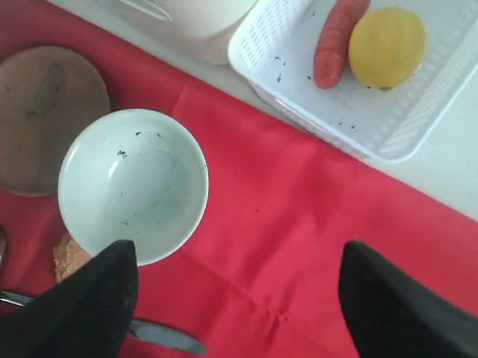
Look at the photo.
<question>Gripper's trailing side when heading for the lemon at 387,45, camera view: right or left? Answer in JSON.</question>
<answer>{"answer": "left"}</answer>
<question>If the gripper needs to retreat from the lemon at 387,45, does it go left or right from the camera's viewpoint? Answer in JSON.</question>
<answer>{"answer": "left"}</answer>
